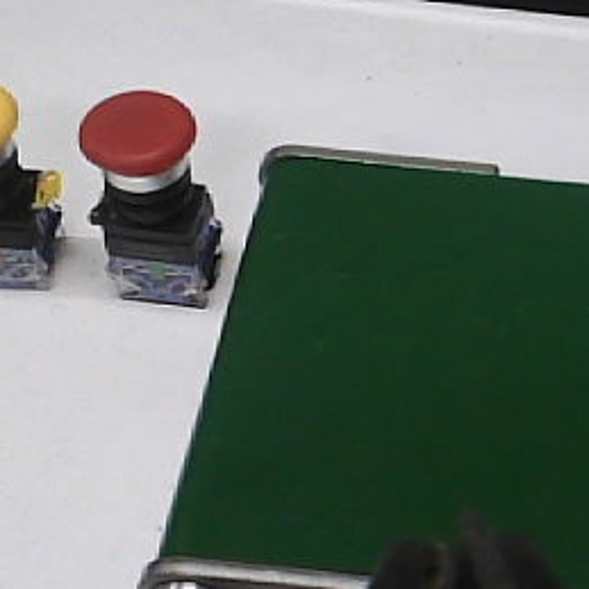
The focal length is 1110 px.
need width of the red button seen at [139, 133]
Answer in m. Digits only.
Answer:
0.037
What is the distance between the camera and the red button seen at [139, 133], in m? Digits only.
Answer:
0.369
